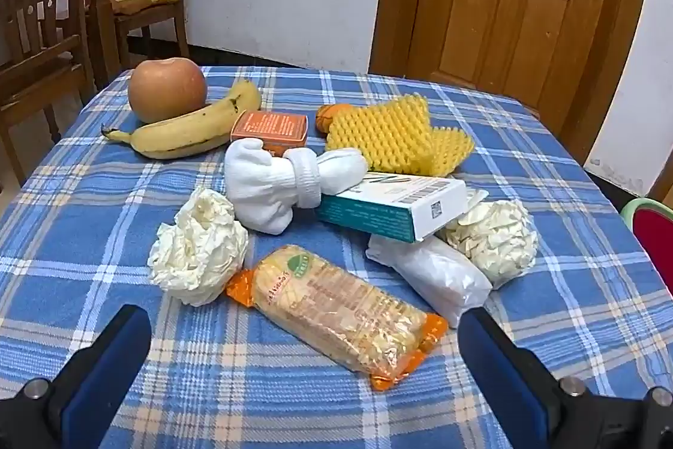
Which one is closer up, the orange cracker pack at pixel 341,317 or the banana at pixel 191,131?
The orange cracker pack
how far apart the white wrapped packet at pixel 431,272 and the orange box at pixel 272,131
13.5 centimeters
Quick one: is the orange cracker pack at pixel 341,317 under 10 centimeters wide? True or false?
True
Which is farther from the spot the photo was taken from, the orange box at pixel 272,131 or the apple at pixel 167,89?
The apple
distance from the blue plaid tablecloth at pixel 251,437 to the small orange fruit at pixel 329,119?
24.5 centimeters
